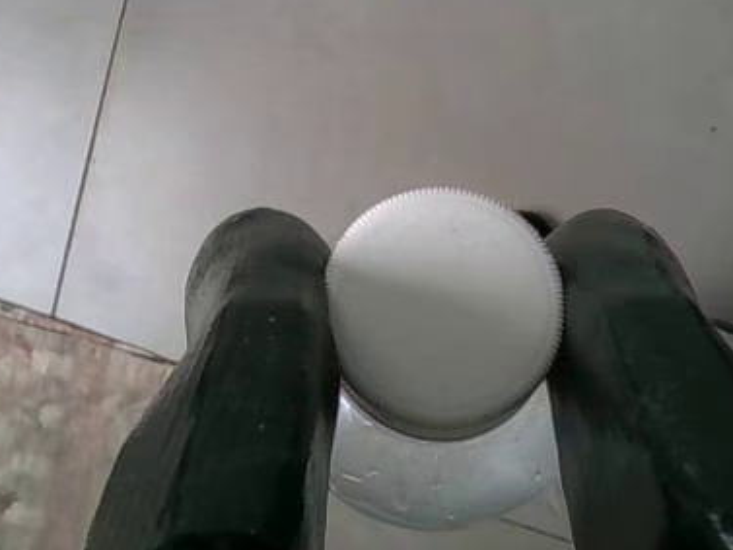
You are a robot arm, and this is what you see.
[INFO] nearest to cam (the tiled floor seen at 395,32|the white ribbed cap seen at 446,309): white ribbed cap
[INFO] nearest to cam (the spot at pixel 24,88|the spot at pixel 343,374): spot at pixel 343,374
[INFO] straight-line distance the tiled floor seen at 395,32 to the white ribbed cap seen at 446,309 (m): 0.59
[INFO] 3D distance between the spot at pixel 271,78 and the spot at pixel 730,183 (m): 0.39
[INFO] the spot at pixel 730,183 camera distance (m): 0.62
